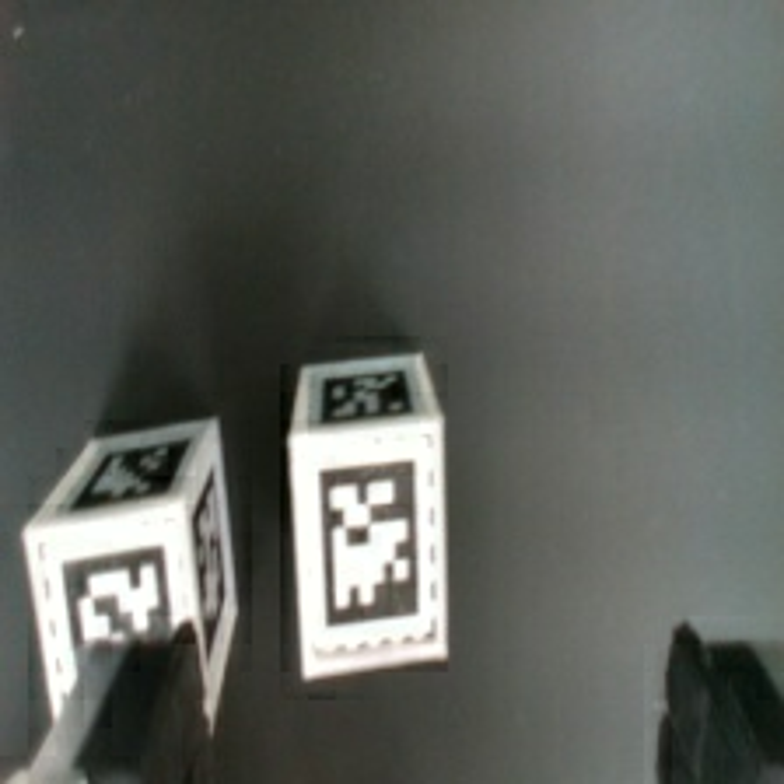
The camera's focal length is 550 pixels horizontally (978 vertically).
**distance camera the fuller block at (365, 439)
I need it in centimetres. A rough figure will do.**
The estimated depth of the fuller block at (365, 439) from the camera is 11 centimetres.

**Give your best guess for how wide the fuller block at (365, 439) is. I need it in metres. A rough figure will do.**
A grasp on the fuller block at (365, 439) requires a jaw opening of about 0.03 metres.

